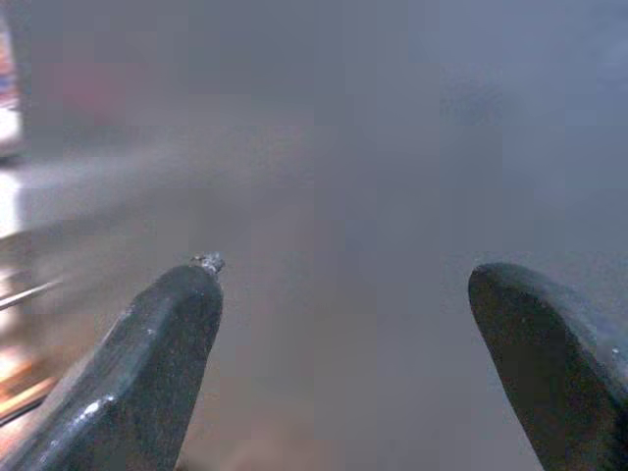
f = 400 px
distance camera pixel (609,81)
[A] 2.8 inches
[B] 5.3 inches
[B]
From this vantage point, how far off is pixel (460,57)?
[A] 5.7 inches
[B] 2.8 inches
[A]
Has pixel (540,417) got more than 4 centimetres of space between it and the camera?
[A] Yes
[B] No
[A]
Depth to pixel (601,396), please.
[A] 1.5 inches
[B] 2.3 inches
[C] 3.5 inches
[B]
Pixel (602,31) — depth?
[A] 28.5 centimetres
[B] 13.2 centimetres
[B]
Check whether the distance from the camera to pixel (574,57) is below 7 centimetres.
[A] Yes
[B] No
[B]
